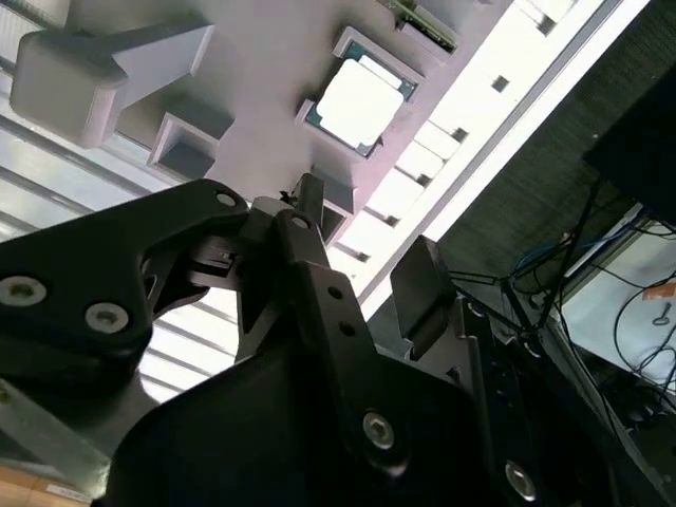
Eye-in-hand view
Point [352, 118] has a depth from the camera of 26cm.
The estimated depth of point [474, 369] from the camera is 9cm.
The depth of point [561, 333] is 109cm.
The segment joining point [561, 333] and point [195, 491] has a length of 122cm.
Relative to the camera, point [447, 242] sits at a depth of 130cm.
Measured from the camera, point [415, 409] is 8cm away.
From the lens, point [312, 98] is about 27cm away.
